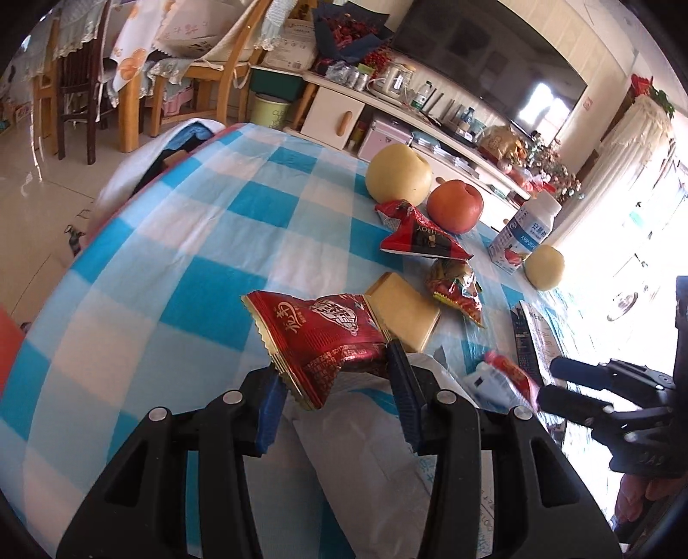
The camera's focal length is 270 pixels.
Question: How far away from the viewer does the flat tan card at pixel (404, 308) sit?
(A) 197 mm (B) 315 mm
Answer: A

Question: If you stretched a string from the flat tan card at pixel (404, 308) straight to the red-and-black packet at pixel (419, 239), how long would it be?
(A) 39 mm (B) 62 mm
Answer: B

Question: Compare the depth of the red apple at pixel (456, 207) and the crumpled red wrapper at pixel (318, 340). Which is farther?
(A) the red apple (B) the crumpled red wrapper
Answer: A

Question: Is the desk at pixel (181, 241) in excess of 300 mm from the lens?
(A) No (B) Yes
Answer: A

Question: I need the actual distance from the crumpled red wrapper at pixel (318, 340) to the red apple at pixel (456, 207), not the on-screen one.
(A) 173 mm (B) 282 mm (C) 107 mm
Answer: B

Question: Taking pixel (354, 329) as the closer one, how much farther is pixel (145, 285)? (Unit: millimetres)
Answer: 24 mm

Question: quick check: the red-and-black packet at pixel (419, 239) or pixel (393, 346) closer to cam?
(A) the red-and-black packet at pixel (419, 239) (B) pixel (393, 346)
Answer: B

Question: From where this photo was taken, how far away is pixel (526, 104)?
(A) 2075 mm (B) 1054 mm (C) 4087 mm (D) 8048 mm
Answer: B

